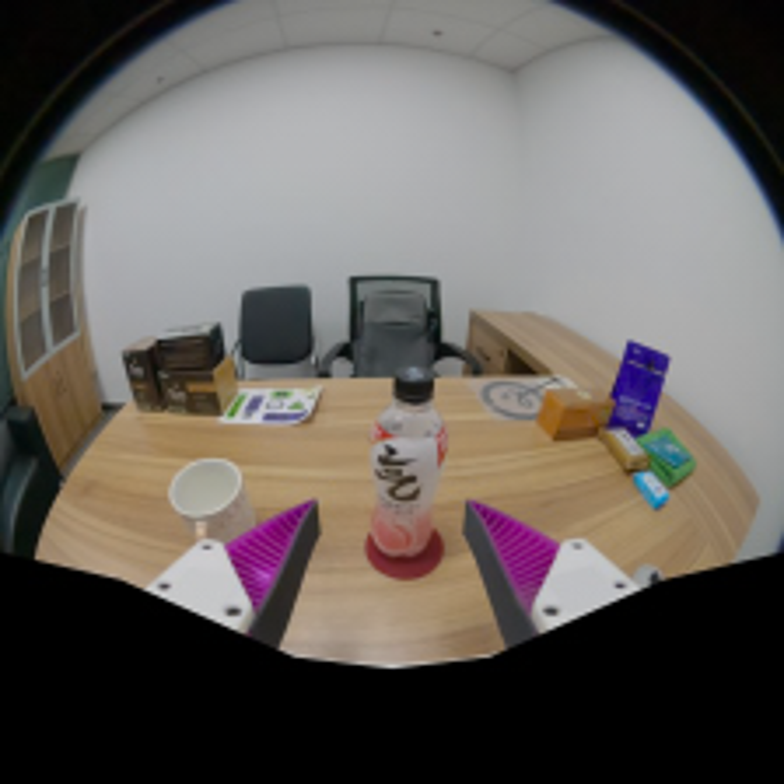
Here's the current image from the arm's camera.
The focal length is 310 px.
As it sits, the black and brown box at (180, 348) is seventeen centimetres tall.
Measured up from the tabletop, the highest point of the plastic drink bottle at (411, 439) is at twenty-one centimetres.
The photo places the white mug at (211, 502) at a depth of thirty-one centimetres.
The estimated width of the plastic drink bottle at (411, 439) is six centimetres.
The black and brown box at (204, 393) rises eight centimetres from the tabletop.
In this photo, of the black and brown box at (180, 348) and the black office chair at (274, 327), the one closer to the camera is the black and brown box.
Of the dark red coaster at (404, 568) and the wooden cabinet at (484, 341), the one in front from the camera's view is the dark red coaster.
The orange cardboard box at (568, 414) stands eight centimetres high.
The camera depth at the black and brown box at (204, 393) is fifty-one centimetres.
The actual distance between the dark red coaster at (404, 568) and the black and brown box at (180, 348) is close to fifty-two centimetres.
